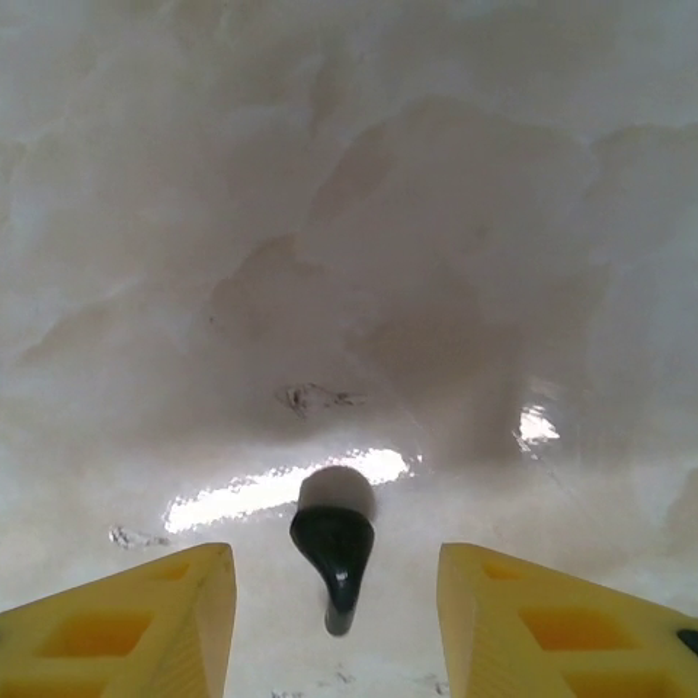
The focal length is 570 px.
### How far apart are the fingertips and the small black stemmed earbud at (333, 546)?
The small black stemmed earbud at (333, 546) is 1.2 centimeters away.

